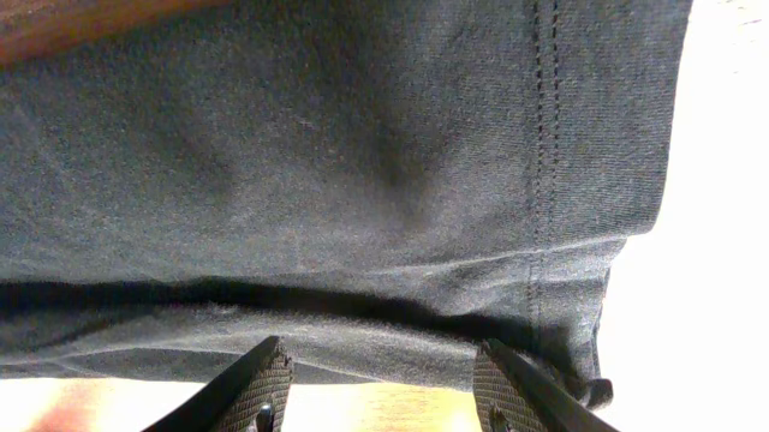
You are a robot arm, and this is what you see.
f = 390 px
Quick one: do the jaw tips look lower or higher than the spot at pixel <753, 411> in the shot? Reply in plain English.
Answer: The jaw tips are higher in the shot.
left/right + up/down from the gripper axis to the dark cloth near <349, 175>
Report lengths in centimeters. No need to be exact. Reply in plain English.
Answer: In the tool frame, pointing the fingers straight at the dark cloth near <349, 175> calls for a shift of 1 centimetre to the left and 4 centimetres up.
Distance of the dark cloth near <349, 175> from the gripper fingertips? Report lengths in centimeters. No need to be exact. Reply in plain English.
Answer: Right now, the dark cloth near <349, 175> is 5 centimetres from the gripper tips.
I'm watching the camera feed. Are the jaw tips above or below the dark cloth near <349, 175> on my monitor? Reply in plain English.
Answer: In the picture, the jaw tips are below the dark cloth near <349, 175>.
